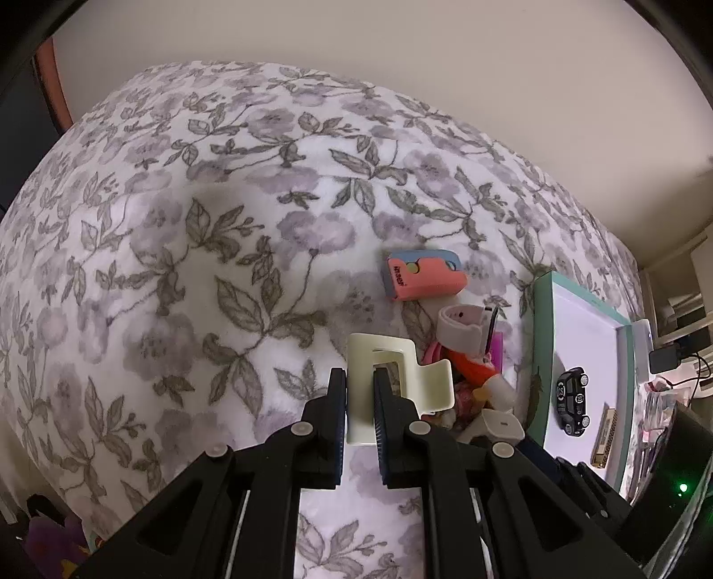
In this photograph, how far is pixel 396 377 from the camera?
0.417 feet

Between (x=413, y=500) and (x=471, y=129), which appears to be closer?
(x=413, y=500)

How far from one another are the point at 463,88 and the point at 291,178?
12.97 inches

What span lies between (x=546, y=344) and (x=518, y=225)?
0.156 m

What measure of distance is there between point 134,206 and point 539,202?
52.4cm

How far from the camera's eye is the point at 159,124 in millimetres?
248

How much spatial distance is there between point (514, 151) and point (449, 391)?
18.04 inches

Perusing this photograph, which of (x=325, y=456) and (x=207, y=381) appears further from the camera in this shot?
(x=207, y=381)

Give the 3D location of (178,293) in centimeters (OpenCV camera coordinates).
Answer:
(-14.4, -1.0, 19.0)

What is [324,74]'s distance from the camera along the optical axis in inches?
13.28

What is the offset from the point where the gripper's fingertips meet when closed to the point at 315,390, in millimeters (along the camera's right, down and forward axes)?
(-28, 26, 59)

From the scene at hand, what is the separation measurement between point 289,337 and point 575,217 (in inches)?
19.10

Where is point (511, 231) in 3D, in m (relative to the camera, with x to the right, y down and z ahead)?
(0.188, -0.089, 0.283)

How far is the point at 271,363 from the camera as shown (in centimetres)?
19.0

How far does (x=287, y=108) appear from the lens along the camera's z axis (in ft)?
0.945

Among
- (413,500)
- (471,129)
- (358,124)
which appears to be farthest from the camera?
(471,129)

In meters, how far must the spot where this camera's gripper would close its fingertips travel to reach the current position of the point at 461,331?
0.087

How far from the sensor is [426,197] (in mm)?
269

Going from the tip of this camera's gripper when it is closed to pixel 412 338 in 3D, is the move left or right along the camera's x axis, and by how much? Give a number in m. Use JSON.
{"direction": "right", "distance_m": 0.047}

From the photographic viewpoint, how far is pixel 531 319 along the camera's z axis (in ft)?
0.818

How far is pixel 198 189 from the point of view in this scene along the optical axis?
22.2 cm

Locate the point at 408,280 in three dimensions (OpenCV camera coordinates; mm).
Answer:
(42, -20, 210)

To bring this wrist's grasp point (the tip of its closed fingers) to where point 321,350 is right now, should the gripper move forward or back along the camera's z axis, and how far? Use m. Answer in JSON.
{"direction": "forward", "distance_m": 0.070}

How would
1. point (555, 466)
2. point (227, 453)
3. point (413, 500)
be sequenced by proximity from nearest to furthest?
1. point (227, 453)
2. point (555, 466)
3. point (413, 500)

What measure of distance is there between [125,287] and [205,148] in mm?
180

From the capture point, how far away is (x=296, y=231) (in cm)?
22.8

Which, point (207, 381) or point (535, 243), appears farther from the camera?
point (535, 243)
